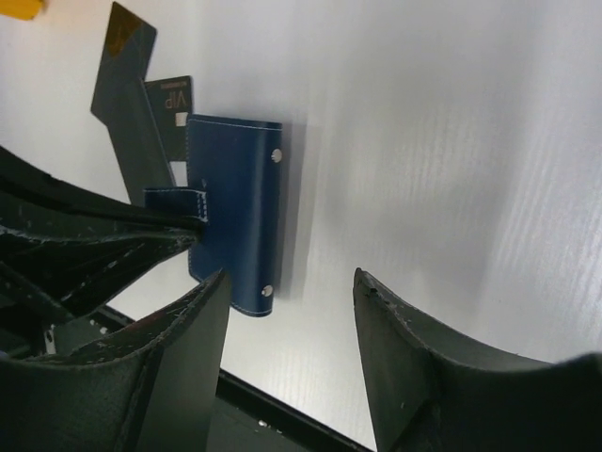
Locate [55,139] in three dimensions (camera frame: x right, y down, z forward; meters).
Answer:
(-0.220, -0.080, 0.327)

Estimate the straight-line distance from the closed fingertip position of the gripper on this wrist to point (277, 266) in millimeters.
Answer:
69

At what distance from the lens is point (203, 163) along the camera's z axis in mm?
207

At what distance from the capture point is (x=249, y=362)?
243mm

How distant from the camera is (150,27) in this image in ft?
0.792

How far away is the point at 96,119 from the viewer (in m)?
0.289

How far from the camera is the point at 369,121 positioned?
0.571 feet

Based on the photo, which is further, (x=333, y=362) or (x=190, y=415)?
(x=333, y=362)

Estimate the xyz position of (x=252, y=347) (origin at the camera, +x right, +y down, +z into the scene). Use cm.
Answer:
(-3.1, 7.7, 23.9)

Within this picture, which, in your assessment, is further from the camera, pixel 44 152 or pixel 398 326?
pixel 44 152

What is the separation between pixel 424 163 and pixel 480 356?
0.111m

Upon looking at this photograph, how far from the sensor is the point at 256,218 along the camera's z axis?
0.191 m

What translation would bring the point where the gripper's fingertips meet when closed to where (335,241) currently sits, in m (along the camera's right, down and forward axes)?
(0.022, -0.014, 0.045)

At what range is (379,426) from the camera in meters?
0.105

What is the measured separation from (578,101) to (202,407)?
0.163m

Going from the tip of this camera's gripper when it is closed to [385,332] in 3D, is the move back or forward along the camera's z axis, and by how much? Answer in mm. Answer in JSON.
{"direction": "back", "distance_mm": 50}

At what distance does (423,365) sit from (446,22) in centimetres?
14.1

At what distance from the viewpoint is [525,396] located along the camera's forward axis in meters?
0.045

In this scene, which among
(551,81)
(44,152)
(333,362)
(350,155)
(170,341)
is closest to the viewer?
(170,341)

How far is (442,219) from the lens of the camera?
0.164 m

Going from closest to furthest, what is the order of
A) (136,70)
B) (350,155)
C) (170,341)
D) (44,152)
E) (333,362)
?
(170,341) < (350,155) < (333,362) < (136,70) < (44,152)

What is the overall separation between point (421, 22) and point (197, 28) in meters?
0.136

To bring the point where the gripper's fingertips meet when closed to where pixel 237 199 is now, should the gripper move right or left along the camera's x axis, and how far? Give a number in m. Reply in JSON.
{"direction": "left", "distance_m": 0.030}

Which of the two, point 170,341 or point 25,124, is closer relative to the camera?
point 170,341

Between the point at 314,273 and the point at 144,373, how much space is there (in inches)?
5.67

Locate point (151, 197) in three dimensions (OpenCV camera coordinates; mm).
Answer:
(-93, -20, 229)

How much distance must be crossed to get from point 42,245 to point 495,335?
0.200 meters
